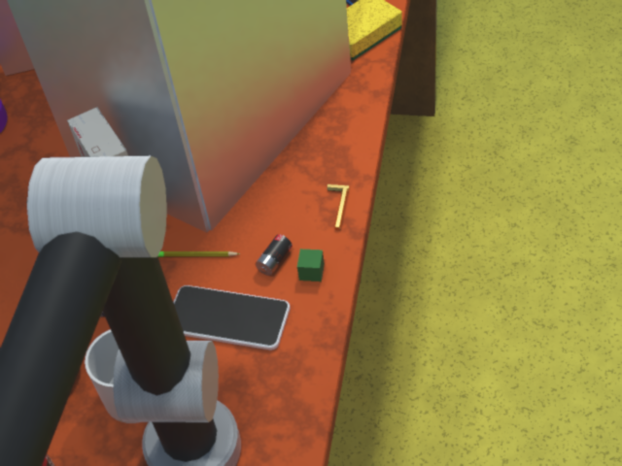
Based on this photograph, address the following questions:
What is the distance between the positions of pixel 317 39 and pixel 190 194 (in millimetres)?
291

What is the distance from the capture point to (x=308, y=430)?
1.106 m

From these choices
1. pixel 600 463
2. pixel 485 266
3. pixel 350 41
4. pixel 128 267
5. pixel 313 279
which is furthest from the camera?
pixel 485 266

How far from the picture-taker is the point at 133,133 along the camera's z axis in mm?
1227

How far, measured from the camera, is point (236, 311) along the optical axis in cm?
121.0

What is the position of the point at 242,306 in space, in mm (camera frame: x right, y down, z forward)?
(-85, 91, 1214)

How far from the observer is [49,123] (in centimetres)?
147.0

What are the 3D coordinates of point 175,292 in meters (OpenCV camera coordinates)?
(-0.173, 0.076, 1.247)

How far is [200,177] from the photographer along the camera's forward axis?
1.231 m

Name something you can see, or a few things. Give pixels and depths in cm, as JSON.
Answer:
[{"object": "cube", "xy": [310, 265], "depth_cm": 121.8}, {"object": "pencil", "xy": [195, 253], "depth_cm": 127.6}]

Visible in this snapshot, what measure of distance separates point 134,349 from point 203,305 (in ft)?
1.108

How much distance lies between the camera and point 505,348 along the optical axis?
6.304 feet

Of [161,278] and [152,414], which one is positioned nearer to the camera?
[161,278]

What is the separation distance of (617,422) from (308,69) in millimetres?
921

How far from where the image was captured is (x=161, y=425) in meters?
0.998

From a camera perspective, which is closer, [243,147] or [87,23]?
[87,23]

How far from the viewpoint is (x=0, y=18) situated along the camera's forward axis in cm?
146.9

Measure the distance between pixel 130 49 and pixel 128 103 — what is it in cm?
10.3
